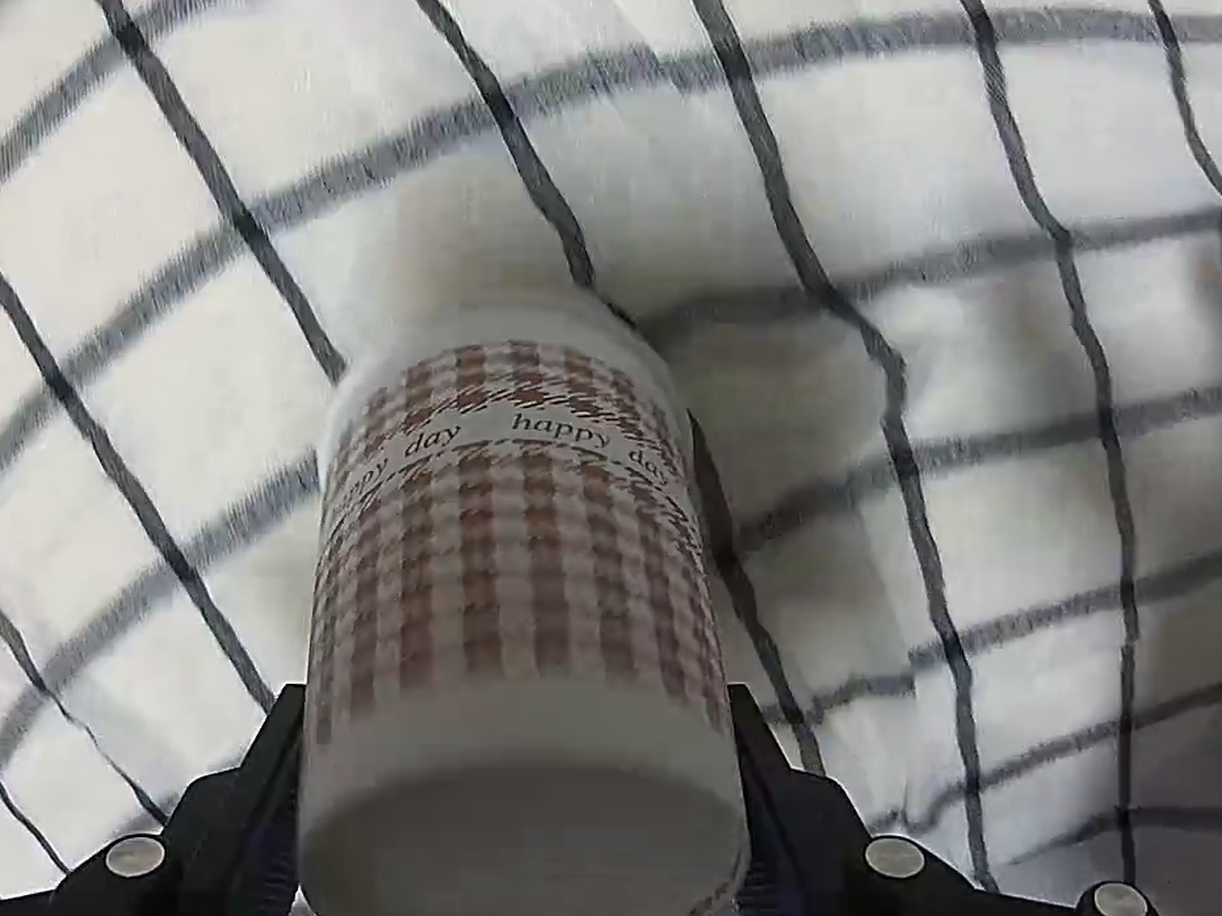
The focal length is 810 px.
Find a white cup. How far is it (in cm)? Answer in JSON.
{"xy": [519, 738], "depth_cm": 7.7}
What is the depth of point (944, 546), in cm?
16.8
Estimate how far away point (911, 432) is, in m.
0.159
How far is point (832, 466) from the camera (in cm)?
16.3
